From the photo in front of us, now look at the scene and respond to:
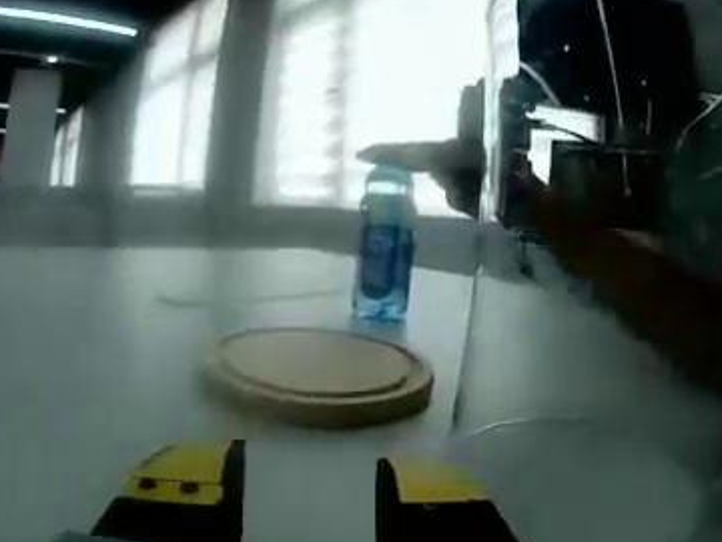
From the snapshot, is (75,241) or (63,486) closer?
(63,486)

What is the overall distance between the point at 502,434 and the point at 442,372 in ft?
0.403

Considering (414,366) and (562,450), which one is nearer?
(562,450)

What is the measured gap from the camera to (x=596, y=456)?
0.212 m

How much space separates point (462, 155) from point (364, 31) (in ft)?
5.636

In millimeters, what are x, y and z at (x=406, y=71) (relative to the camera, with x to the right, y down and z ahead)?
(209, -860, 1691)

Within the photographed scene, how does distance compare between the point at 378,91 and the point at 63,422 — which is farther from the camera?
the point at 378,91

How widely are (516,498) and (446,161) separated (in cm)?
36.3

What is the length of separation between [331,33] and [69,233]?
1647mm

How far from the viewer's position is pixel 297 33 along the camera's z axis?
2.098 metres

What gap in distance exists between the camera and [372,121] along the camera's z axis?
182.7 cm

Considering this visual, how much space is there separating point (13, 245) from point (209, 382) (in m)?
0.946

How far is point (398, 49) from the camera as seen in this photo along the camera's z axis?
1.707 meters

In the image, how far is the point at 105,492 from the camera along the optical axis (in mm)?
140

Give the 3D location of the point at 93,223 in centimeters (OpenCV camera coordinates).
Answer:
(-72.1, -12.8, 98.1)

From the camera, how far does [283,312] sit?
0.562 m

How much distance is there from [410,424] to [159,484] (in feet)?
0.650

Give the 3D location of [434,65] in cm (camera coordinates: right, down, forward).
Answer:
(31.8, -84.8, 160.2)

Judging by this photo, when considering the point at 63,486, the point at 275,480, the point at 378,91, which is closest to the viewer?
the point at 63,486

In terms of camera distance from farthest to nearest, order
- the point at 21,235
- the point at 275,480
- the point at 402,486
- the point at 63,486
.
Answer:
the point at 21,235
the point at 275,480
the point at 63,486
the point at 402,486

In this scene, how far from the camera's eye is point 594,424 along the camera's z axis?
0.848ft

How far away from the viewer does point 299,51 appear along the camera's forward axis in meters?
2.098

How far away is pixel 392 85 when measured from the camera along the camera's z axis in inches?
68.60
